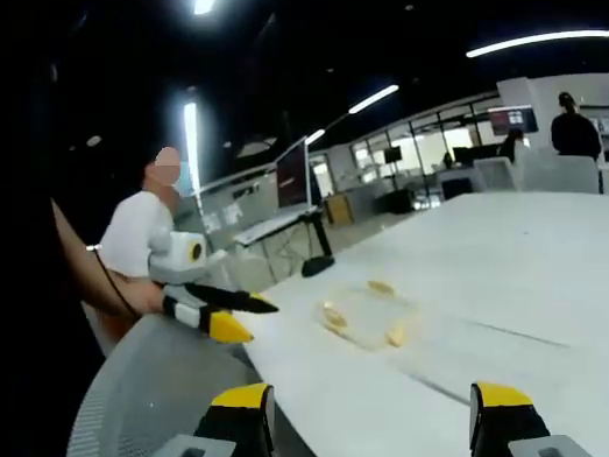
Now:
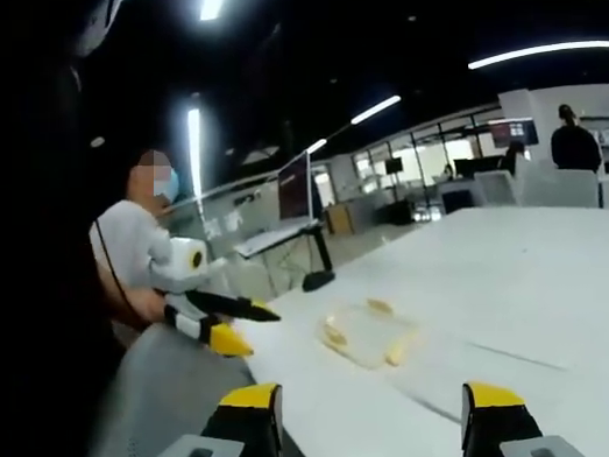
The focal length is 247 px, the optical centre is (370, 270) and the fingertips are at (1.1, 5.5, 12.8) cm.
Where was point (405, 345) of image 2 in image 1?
[407, 326]
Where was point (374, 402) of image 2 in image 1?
[376, 384]
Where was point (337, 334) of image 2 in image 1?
[337, 316]
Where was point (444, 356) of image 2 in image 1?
[446, 335]
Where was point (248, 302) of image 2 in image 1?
[247, 295]
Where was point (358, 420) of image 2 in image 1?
[360, 403]
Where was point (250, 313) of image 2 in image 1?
[249, 304]
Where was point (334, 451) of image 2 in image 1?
[337, 437]
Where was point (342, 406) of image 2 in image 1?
[344, 389]
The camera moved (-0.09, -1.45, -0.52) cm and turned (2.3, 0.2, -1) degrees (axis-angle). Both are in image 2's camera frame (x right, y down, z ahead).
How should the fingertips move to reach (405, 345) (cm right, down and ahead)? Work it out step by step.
Match in image 1: (407, 326)
Lens distortion: small
Corrected for the turn = (407, 326) rotated by (-2.3, -0.2, 1) degrees = (405, 337)
Parallax in y = 337 - 345 = -8 px, too small to triangulate
Estimated depth ≈ 33.3 cm
Right of the camera ≈ 5.0 cm
Down from the camera ≈ 10.6 cm
Offset = (right, down, depth) - fingertips = (5.0, 10.6, 33.3) - (1.1, 5.5, 12.8) = (3.9, 5.1, 20.5) cm
Is that point where the fingertips would close? no
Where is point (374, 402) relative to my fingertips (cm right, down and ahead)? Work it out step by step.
Match in image 1: (376, 384)
Lens distortion: too large to triangulate
Estimated depth ≈ 25.0 cm
Right of the camera ≈ 0.5 cm
Down from the camera ≈ 15.0 cm
Offset = (right, down, depth) - fingertips = (0.5, 15.0, 25.0) - (1.1, 5.5, 12.8) = (-0.6, 9.5, 12.2) cm
Is that point where the fingertips would close? no
